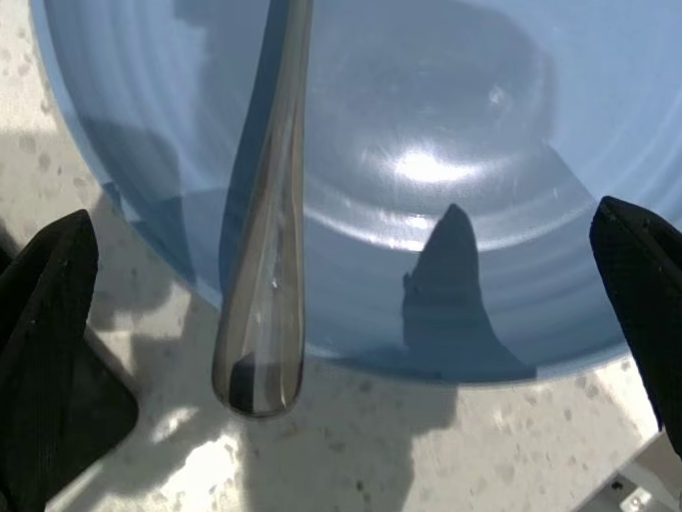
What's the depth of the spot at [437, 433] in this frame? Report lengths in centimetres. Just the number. 17.7
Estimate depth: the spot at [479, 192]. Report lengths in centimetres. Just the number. 17.4
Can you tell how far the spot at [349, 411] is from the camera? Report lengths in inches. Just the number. 6.9
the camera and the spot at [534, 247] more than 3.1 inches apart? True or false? true
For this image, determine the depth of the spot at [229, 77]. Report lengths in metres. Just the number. 0.166
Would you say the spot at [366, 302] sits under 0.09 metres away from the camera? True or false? false
